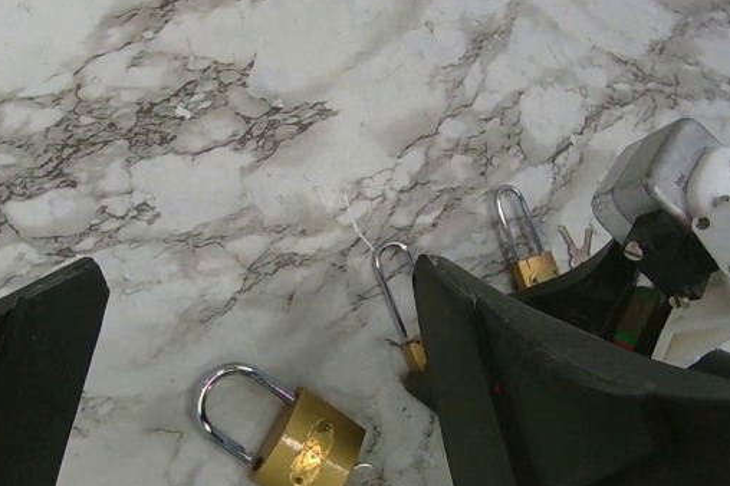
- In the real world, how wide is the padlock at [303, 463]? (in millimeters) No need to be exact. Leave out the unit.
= 45
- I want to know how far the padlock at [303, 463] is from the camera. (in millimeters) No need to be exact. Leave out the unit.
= 255
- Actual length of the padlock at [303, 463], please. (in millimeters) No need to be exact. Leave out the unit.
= 80
